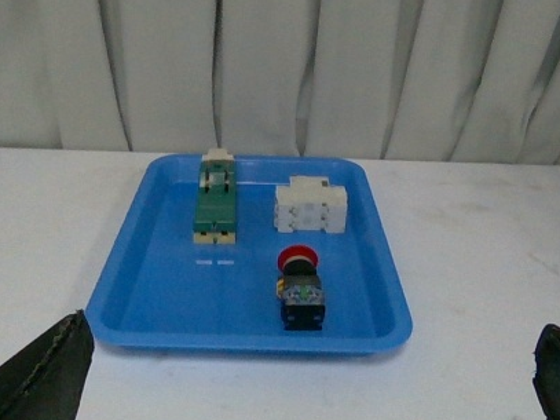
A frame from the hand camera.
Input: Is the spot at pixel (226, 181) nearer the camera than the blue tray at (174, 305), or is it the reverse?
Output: blue tray at (174, 305)
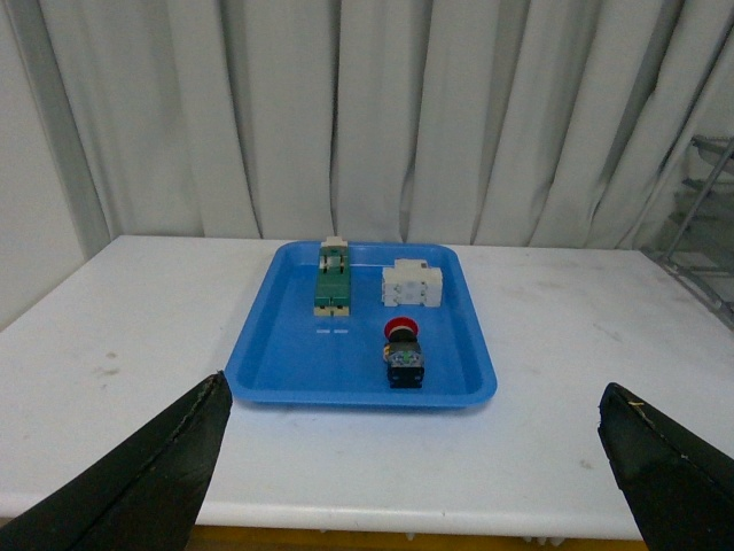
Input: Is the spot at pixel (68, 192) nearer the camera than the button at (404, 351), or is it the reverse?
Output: button at (404, 351)
